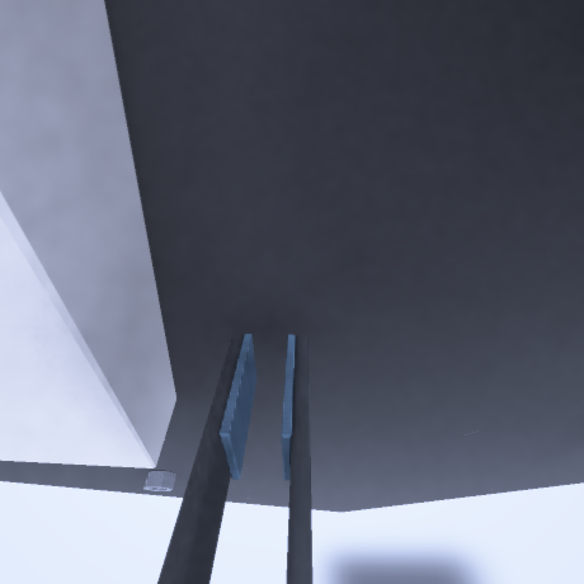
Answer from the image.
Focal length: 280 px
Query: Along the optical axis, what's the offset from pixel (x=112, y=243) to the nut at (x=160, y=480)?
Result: ~22.7 centimetres.
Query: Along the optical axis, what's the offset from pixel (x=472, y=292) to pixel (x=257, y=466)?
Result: ~18.5 centimetres.
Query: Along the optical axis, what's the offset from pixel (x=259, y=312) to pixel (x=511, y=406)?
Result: ~5.8 centimetres.
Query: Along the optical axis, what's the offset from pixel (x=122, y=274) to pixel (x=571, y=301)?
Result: ~2.6 centimetres.
